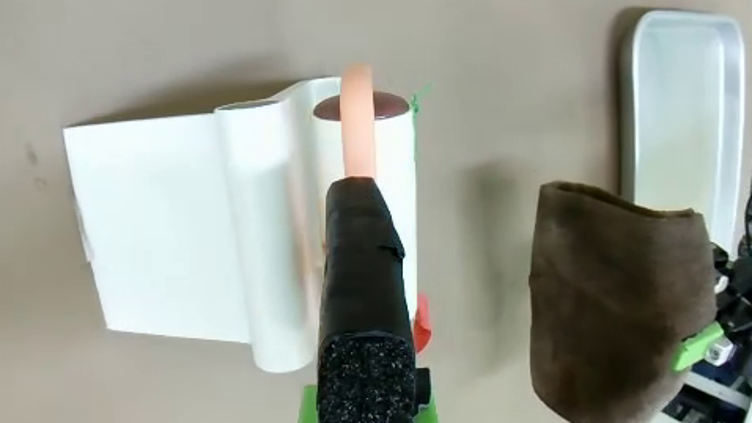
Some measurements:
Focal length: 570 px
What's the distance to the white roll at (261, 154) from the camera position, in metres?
Around 0.200m.
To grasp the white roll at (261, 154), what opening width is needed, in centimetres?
Around 2.9cm.
